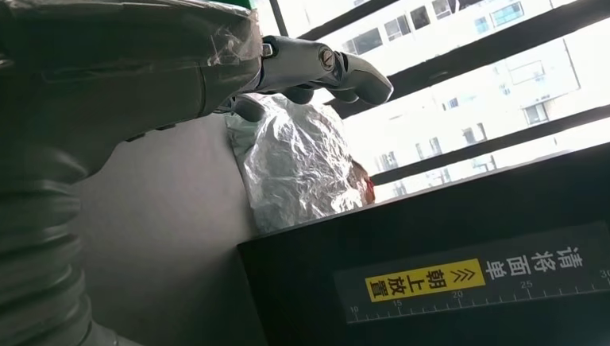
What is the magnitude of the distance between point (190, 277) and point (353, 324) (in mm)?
155

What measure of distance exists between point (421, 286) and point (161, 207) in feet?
0.750

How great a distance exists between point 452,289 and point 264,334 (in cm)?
20.4

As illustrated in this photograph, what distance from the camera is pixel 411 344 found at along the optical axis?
0.960ft

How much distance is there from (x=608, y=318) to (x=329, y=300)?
209mm

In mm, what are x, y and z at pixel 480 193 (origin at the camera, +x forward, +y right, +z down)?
(265, 136, 16)

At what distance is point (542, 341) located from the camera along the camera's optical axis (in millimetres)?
252

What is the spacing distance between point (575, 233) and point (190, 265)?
302mm

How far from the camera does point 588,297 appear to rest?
23.9 centimetres

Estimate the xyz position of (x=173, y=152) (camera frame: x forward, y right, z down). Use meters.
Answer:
(0.318, -0.122, -0.019)

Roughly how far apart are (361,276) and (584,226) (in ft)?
0.561

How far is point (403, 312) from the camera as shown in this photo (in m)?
0.294

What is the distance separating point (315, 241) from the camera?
1.073 ft

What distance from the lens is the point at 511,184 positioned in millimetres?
256

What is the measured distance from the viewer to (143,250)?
25.8 centimetres

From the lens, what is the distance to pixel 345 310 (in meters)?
0.317

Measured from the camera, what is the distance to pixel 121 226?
246mm

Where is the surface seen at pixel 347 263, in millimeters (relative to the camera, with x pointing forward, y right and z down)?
(314, 39, 83)
